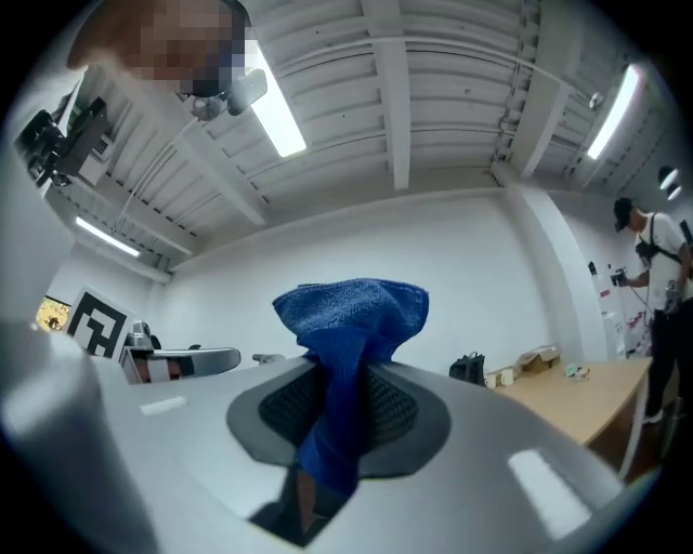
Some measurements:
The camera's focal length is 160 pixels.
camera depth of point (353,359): 0.087 m.
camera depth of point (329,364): 0.088 m.
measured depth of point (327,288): 0.100 m.
